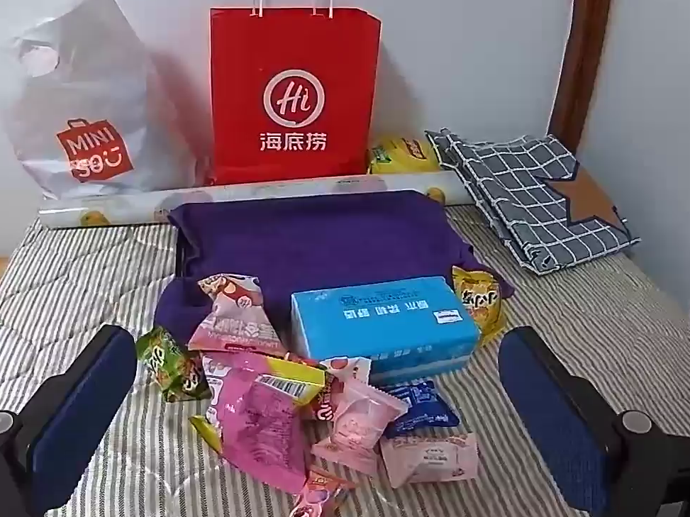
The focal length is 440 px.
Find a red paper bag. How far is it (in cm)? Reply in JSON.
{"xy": [292, 71], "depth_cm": 57.0}
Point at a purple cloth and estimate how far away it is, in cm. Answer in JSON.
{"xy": [355, 238], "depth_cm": 56.1}
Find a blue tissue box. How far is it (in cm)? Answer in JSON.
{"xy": [410, 325], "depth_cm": 35.9}
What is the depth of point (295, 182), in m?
0.611
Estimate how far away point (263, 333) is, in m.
0.343
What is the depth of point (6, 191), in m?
0.666
